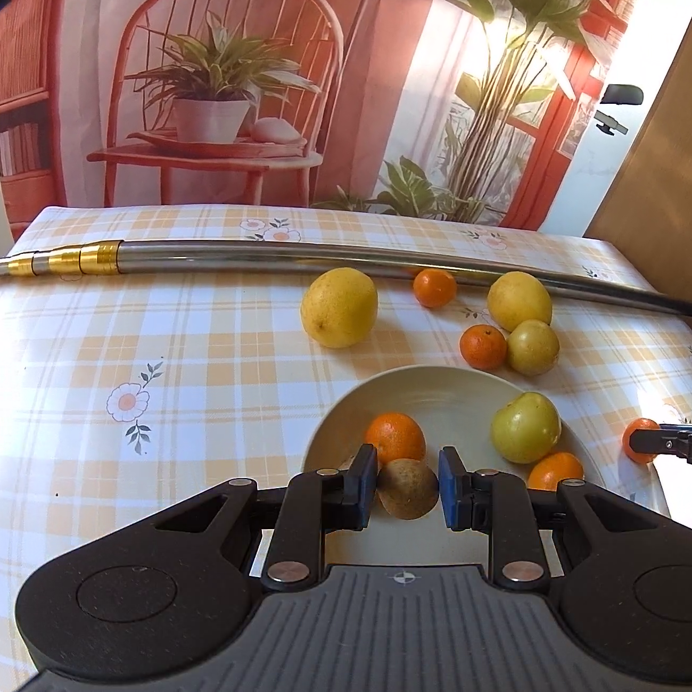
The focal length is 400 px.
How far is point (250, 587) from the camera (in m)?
0.05
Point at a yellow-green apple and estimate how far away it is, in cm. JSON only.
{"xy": [525, 434], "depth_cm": 23.6}
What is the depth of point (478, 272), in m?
0.38
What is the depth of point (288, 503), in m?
0.09
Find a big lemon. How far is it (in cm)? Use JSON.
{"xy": [338, 307], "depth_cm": 26.1}
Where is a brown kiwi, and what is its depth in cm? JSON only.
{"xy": [409, 489], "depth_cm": 14.0}
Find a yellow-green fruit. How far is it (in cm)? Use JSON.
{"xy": [533, 346], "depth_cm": 30.6}
